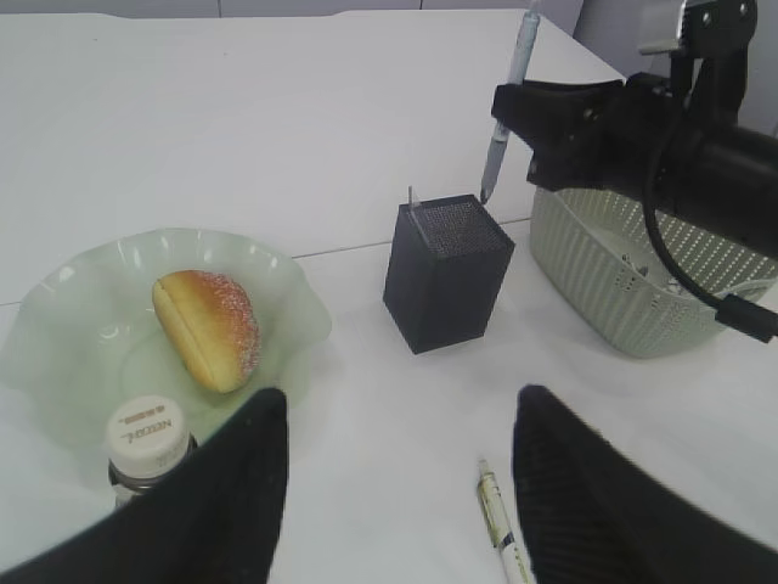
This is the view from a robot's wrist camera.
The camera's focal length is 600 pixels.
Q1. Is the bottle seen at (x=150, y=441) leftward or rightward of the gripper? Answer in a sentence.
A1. The lateral correction needed for the bottle seen at (x=150, y=441) is to the left.

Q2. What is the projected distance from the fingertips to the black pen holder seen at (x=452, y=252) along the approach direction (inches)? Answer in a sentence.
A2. Projected onto the approach axis, the distance from the fingertips to the black pen holder seen at (x=452, y=252) comes to 12.7 in.

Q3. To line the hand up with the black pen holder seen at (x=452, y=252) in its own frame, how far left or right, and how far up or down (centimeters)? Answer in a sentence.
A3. The alignment correction needed for the black pen holder seen at (x=452, y=252) in the end effector's frame is 4.2 cm to the right and 7.5 cm down.

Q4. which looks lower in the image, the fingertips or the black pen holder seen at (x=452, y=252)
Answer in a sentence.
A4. In the image, the fingertips appear lower than the black pen holder seen at (x=452, y=252).

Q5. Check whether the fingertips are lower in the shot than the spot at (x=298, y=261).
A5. Yes.

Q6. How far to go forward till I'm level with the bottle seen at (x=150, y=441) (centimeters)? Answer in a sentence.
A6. The gripper's remaining advance to be level with the bottle seen at (x=150, y=441) is 10.4 cm.

